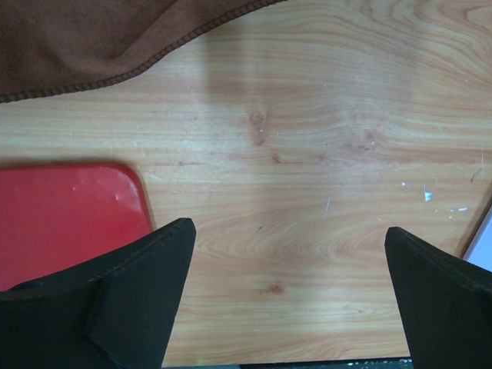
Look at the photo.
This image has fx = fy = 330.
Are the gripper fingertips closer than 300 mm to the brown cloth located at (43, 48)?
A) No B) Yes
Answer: B
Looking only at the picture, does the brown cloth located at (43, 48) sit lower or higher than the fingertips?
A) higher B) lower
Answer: A
